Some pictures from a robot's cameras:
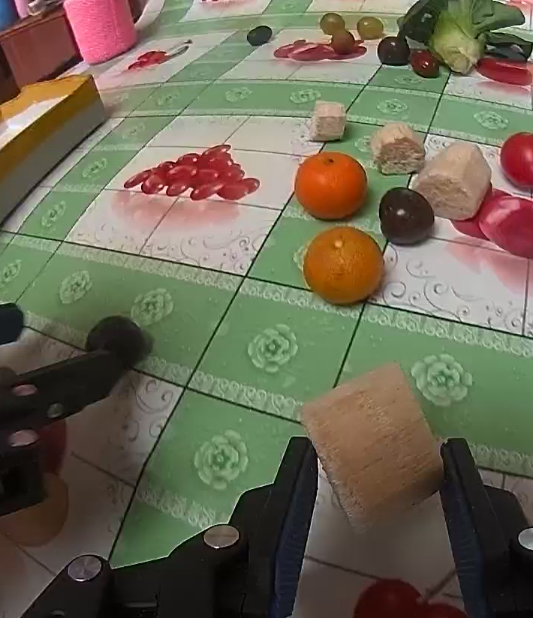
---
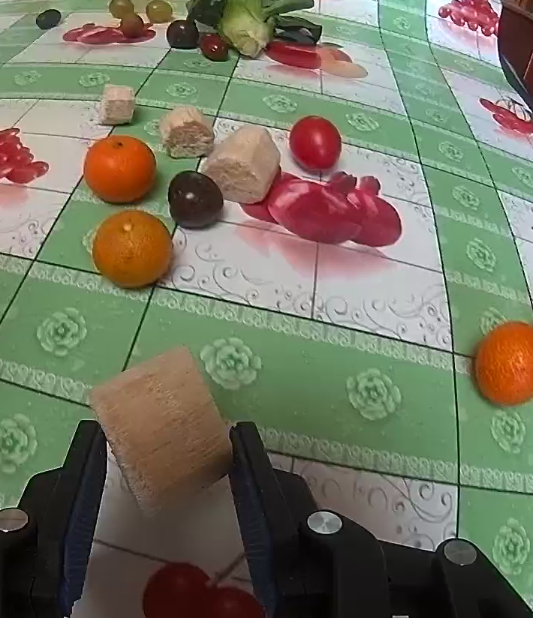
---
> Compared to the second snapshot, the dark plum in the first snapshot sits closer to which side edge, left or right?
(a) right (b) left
(a)
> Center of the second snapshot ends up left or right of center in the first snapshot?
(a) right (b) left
(a)
